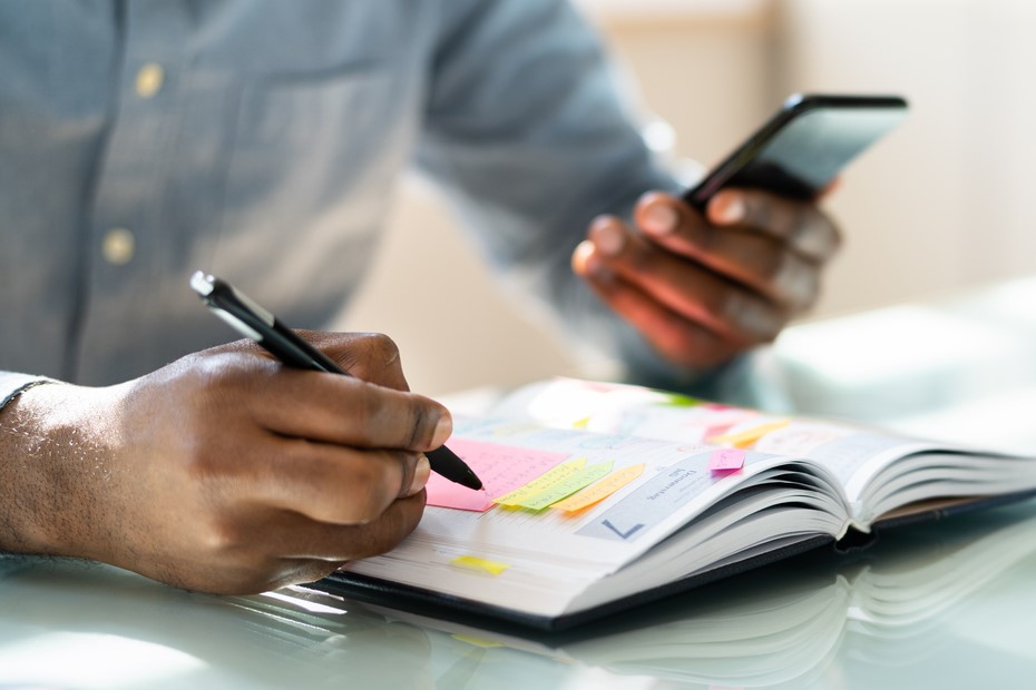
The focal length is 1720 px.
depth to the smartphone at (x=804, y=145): 89.2 centimetres
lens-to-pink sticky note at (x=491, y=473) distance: 66.8 centimetres
